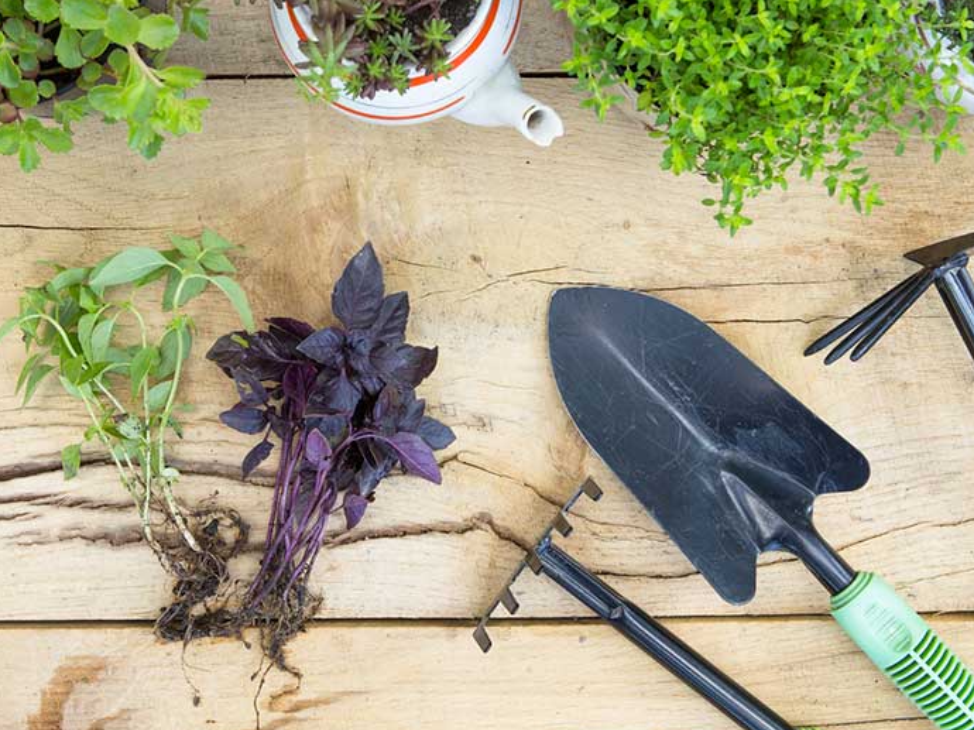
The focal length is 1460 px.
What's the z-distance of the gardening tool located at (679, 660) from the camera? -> About 24.9 inches.
